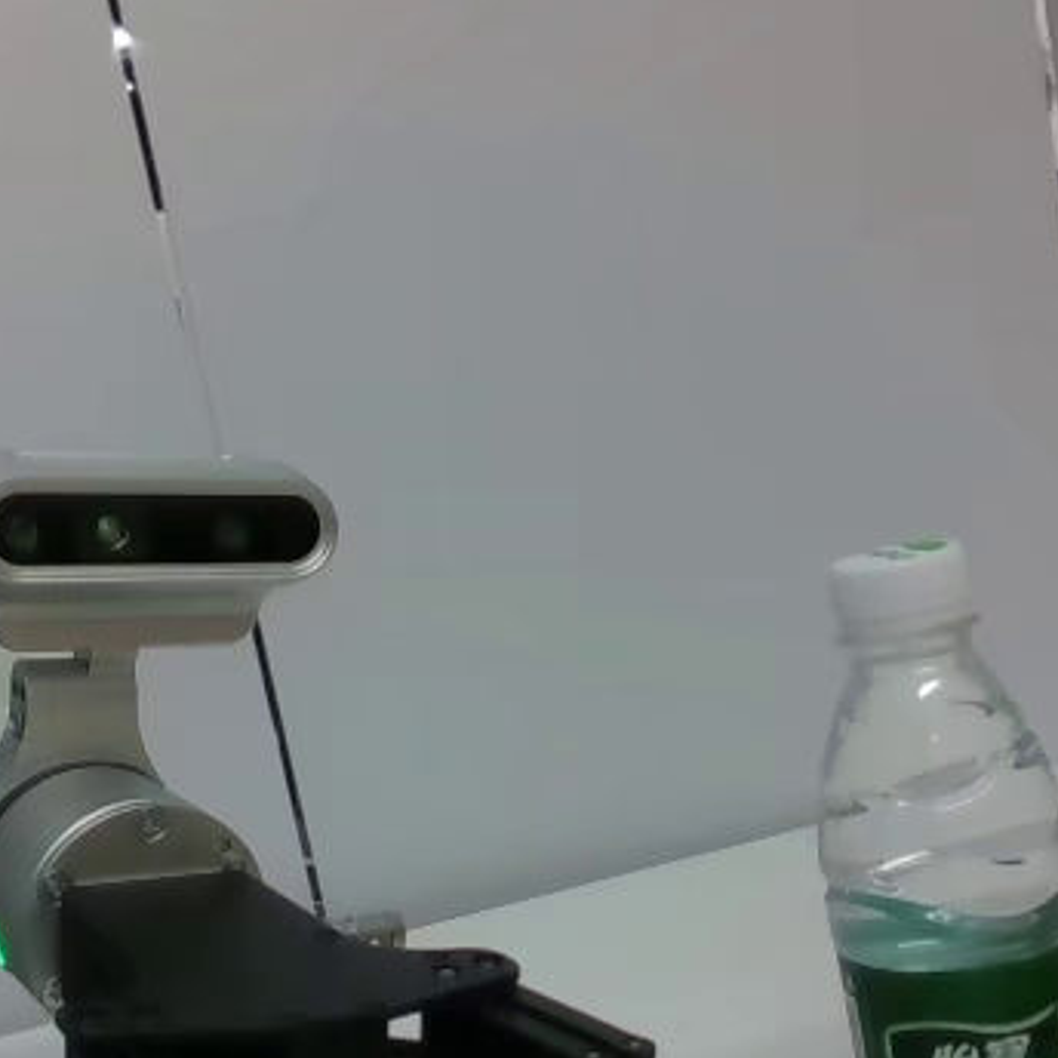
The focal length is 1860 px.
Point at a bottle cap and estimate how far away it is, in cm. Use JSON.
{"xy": [905, 588], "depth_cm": 43.9}
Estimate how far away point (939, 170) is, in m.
0.86
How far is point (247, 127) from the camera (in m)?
0.82
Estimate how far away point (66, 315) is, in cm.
81.8
